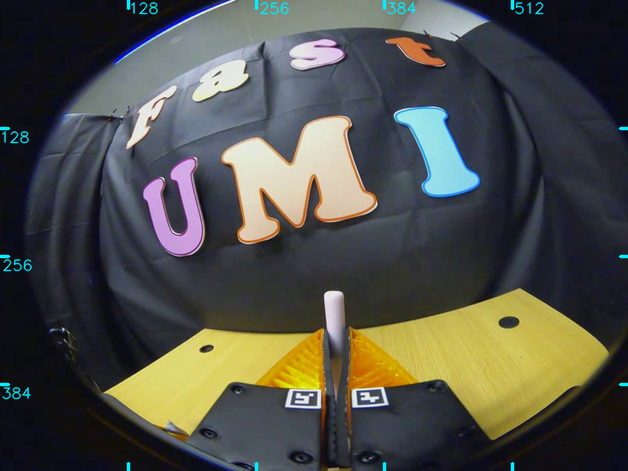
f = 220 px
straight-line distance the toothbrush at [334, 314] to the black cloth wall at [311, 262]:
39cm
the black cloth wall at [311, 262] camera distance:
52cm
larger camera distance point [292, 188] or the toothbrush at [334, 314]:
point [292, 188]
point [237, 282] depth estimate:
54cm
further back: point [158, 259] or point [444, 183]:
point [158, 259]
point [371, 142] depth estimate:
49cm
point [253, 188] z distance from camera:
52cm
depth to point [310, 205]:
52cm
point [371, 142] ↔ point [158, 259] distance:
76cm
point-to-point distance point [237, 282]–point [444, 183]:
63cm
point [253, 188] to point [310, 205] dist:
16cm
